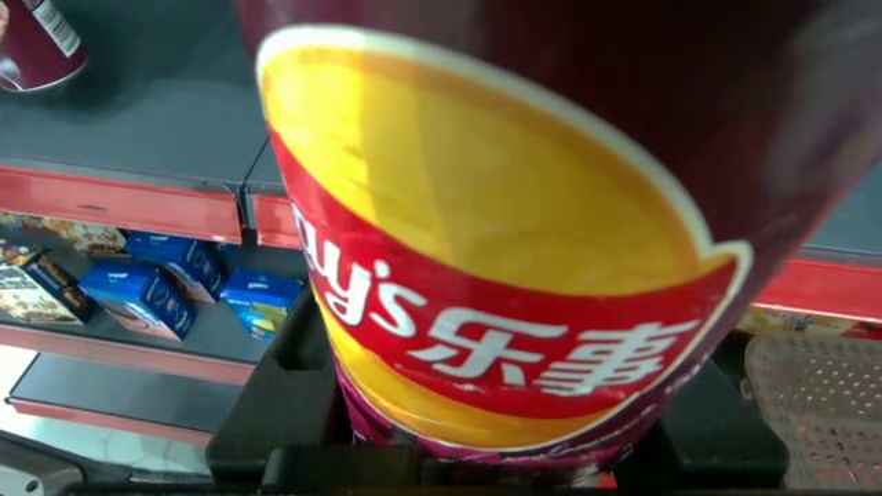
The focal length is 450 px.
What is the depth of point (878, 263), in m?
0.299
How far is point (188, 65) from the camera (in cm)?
44.8
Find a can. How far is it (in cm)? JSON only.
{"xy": [44, 55], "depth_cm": 35.4}
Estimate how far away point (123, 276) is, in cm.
63.0
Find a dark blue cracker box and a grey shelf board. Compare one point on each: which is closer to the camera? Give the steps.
Dark blue cracker box: at (130, 288), depth ≈ 62.0 cm
Grey shelf board: at (152, 121), depth ≈ 40.3 cm
Depths: 40.3 < 62.0
Closer: grey shelf board
